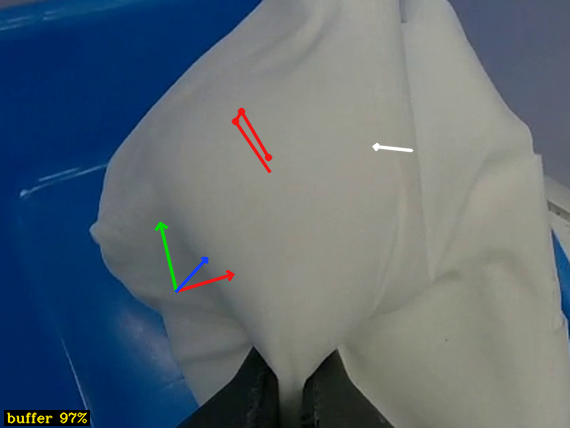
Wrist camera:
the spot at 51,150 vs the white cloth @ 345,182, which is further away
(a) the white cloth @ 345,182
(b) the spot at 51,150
(b)
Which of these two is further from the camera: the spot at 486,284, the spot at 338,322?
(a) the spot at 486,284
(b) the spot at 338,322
(a)
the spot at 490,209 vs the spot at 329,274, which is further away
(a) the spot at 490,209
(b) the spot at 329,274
(a)
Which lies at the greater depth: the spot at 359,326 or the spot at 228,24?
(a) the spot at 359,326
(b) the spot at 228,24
(b)
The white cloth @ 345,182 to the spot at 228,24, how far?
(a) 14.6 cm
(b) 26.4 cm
(b)
